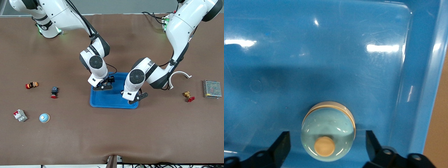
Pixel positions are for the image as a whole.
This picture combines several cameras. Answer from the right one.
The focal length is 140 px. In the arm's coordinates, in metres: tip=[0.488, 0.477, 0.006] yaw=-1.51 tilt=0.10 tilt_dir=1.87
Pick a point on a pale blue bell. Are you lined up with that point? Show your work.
Pale blue bell: at (328, 131)
Spot straight below the gripper: (327, 133)
Error right in the image ≈ 0.005 m
Error up in the image ≈ 0.019 m
Image right, in the arm's axes = (cos(yaw), sin(yaw)) = (cos(-1.51), sin(-1.51)) = (0.061, -0.998)
Image up, in the arm's axes = (-sin(yaw), cos(yaw)) = (0.998, 0.061)
Move = error right · image right + error up · image up = 0.005 · (0.061, -0.998) + 0.019 · (0.998, 0.061) = (0.019, -0.004) m
Goal = tip + move = (0.488, 0.477) + (0.019, -0.004) = (0.507, 0.473) m
Distance to move = √(0.019² + (-0.004)²) = 0.019 m
Lined up (within 0.02 m)? 0.019 < 0.02, so yes
